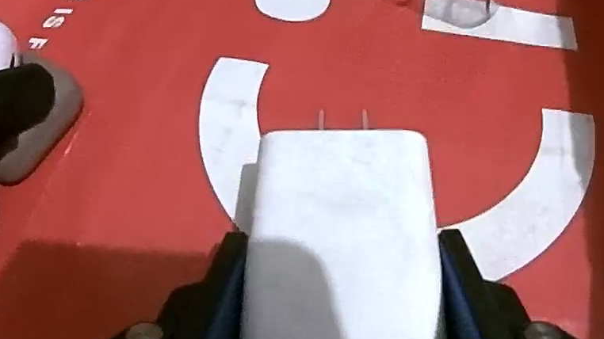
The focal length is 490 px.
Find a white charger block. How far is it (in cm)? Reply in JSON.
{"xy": [341, 291], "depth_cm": 9.6}
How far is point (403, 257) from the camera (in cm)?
10.1
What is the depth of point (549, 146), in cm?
14.9
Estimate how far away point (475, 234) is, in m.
0.13
